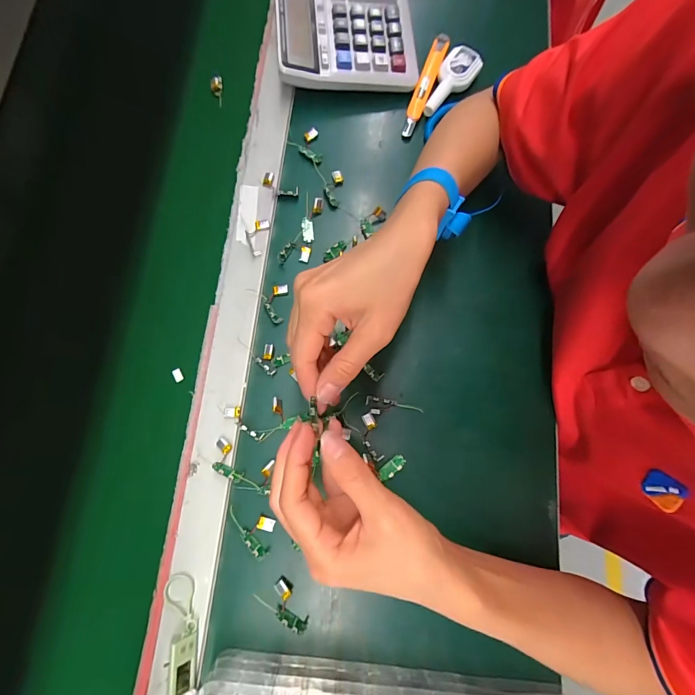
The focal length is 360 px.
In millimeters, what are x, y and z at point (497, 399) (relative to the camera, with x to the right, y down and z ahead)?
(147, 51, 352)

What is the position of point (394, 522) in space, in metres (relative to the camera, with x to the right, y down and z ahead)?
(0.026, 0.097, 0.199)

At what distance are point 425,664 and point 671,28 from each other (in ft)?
1.546

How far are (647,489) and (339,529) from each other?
22.3 cm

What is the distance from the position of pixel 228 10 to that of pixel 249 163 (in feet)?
0.998

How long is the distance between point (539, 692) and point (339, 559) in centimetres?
24.1

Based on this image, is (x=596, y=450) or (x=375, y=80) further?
(x=375, y=80)

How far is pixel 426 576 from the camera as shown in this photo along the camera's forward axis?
0.200m

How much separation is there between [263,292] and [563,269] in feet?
0.914

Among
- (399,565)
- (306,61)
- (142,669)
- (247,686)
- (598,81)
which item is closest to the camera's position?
(399,565)

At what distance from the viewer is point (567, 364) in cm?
33.0

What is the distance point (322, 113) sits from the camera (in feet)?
1.352

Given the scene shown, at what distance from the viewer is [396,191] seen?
15.49 inches

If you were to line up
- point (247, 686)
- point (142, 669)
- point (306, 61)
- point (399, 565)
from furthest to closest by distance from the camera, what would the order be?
point (306, 61), point (142, 669), point (247, 686), point (399, 565)

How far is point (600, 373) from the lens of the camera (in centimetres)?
29.7

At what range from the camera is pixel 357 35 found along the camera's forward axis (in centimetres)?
39.0

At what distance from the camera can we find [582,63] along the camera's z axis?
9.62 inches

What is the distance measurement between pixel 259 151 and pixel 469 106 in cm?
22.0

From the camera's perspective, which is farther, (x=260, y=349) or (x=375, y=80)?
(x=375, y=80)

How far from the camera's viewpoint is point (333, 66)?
38.5 centimetres

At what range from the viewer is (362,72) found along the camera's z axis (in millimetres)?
390

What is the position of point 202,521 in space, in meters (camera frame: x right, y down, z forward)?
(-0.131, 0.158, 0.325)

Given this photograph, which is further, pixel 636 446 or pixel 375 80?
pixel 375 80
